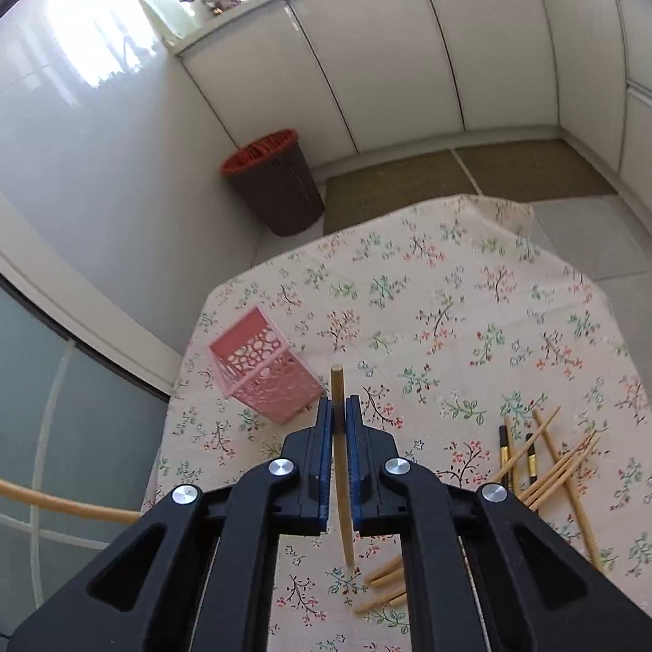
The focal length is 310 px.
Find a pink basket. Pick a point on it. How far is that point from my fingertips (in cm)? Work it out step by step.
Where the fingertips would meet: at (341, 417), depth ≈ 12.9 cm
Pink basket: at (264, 376), depth ≈ 27.6 cm
Ahead = object depth − fingertip depth = 27.6 − 12.9 = 14.7 cm
Right of the fingertips ≈ -7.0 cm
Down from the fingertips ≈ 0.5 cm
Straight-line distance = √(ahead² + right² + down²) = √(14.7² + (-7.0)² + 0.5²) = 16.3 cm
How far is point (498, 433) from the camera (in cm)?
25.2
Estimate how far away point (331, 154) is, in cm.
99.7
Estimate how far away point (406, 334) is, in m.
0.346
